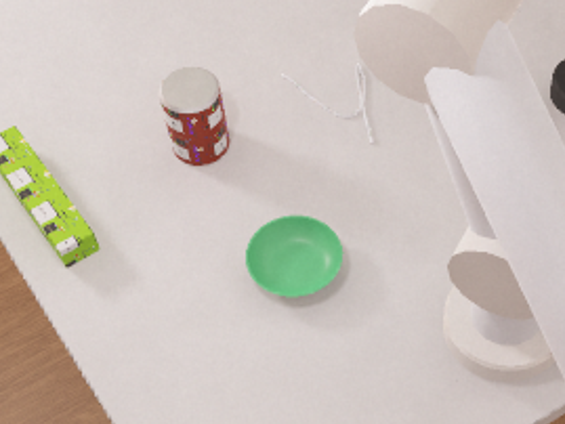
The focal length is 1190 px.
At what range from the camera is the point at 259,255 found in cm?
144.8

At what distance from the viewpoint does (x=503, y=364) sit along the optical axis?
131.1 centimetres

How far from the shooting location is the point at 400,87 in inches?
40.93

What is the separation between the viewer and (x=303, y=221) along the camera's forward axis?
1.461 meters

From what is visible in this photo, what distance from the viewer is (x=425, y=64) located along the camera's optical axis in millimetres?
999

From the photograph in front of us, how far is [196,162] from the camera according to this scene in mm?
1538

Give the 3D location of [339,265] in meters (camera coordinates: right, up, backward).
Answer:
(0.067, -0.063, -1.415)

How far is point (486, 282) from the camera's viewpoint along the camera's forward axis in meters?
1.206

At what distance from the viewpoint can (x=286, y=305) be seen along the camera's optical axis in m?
1.418

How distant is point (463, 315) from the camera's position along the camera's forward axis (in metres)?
1.351
